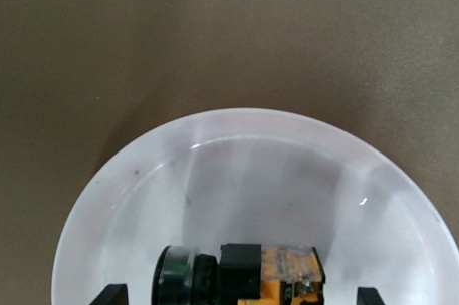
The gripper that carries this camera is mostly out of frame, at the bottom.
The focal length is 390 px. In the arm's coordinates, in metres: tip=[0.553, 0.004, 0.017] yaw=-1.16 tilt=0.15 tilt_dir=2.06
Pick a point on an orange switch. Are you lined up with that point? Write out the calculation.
Orange switch: pixel (245, 304)
Going straight down, the gripper lands at: (246, 296)
Gap right in the image ≈ 0.003 m
Gap up in the image ≈ 0.004 m
Image right, in the arm's axes = (cos(yaw), sin(yaw)) = (cos(-1.16), sin(-1.16)) = (0.399, -0.917)
Image up, in the arm's axes = (-sin(yaw), cos(yaw)) = (0.917, 0.399)
Move = gap right × image right + gap up × image up = 0.003 × (0.399, -0.917) + 0.004 × (0.917, 0.399) = (0.005, -0.001) m
New position = tip + move = (0.553, 0.004) + (0.005, -0.001) = (0.558, 0.003) m
Length of the move = √(0.005² + (-0.001)²) = 0.005 m
Lined up (within 0.02 m)? 0.005 < 0.02, so yes
